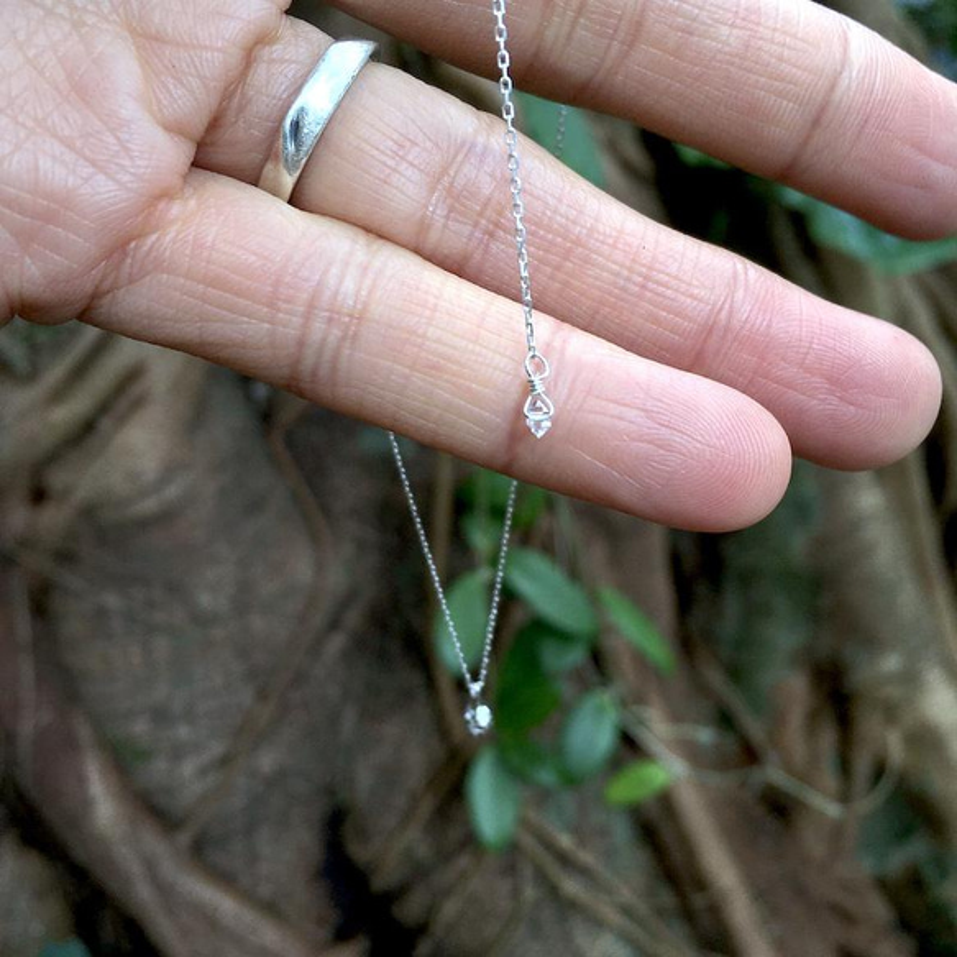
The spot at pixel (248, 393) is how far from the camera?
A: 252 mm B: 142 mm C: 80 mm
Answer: A: 252 mm
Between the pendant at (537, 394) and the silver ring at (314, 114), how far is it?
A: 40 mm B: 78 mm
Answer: A: 40 mm
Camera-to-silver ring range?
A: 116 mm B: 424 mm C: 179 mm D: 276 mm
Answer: C: 179 mm
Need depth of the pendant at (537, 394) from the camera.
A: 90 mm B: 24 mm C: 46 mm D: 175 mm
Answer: D: 175 mm
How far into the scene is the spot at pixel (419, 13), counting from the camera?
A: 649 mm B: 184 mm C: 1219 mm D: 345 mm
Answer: B: 184 mm
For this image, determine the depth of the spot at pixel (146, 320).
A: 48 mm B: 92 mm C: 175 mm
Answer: C: 175 mm
